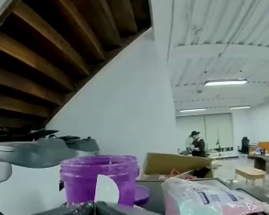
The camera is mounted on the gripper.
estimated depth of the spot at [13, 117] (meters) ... 1.2
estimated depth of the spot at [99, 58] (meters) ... 1.6
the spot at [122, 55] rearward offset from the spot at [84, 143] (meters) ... 0.7
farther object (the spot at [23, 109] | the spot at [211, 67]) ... spot at [211, 67]
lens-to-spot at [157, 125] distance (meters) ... 1.7
